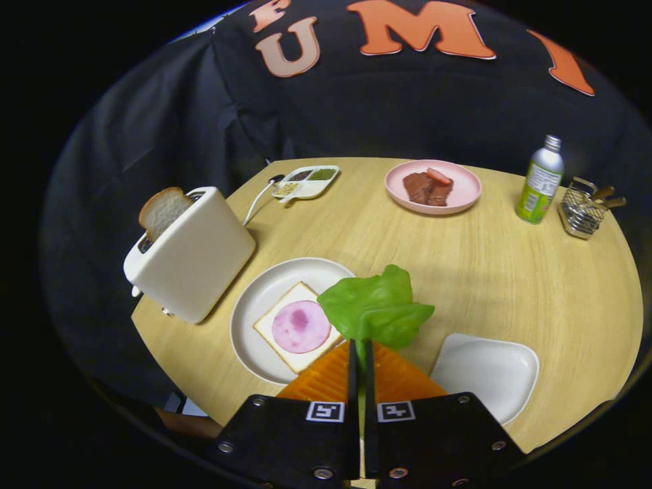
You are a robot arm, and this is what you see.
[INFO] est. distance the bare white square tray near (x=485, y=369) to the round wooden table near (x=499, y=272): 16cm.
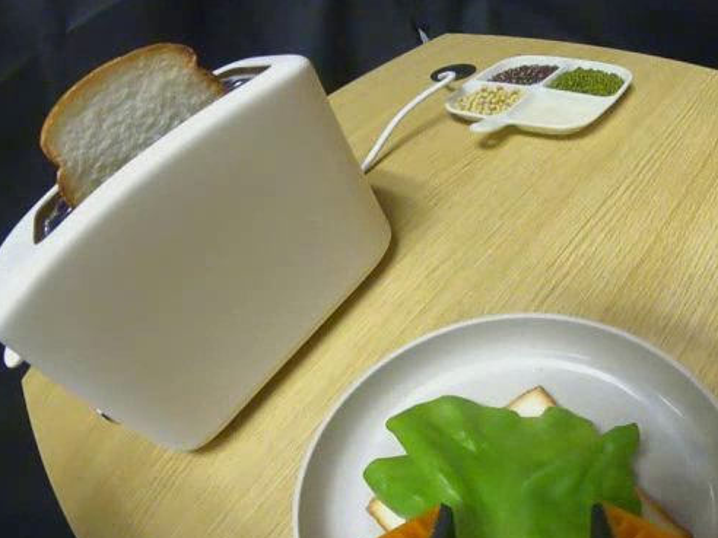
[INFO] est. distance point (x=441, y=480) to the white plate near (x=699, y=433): 12cm.
